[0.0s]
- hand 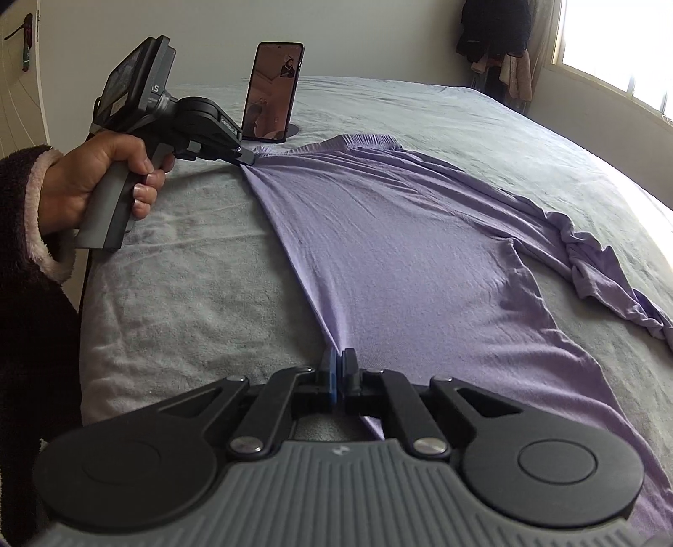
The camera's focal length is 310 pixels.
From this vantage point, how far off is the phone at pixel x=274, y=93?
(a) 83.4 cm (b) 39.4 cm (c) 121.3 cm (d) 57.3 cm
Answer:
b
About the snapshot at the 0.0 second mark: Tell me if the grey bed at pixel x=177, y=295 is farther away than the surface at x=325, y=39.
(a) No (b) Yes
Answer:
a
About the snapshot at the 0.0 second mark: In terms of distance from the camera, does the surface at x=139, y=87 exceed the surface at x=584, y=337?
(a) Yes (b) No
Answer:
b
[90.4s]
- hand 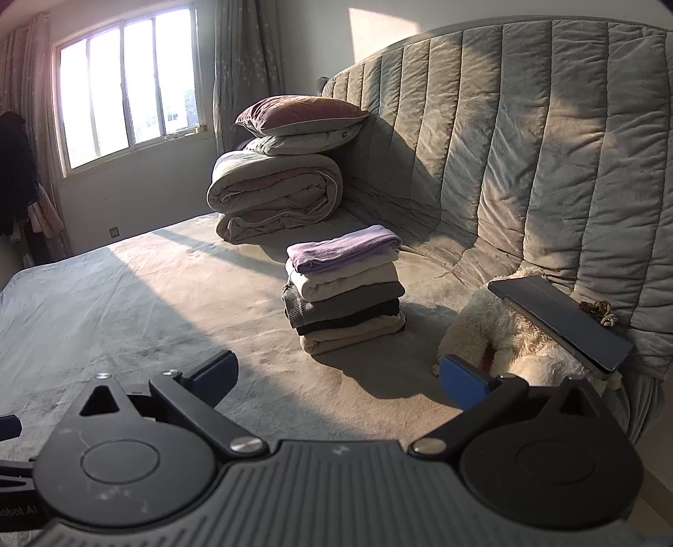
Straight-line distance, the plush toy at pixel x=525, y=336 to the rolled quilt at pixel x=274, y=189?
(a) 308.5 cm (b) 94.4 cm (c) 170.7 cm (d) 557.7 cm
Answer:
b
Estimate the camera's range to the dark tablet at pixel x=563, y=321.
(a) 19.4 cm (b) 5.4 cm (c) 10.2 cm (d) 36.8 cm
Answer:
d
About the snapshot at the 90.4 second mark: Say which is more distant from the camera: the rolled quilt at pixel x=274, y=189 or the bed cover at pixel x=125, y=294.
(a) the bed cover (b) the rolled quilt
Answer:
b
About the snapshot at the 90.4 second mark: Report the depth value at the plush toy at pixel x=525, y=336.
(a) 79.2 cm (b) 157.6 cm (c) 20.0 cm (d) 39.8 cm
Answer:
d
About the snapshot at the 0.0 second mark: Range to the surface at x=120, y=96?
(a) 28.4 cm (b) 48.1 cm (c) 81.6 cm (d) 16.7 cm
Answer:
d
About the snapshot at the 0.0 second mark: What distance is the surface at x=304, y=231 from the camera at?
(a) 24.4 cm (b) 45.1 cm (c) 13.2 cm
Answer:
a
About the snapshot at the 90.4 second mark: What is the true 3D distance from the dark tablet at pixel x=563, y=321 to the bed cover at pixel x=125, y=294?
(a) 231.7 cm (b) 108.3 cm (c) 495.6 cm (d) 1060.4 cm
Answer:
b
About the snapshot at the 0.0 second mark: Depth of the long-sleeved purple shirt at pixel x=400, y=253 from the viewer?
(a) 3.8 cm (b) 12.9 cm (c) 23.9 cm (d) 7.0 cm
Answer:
c
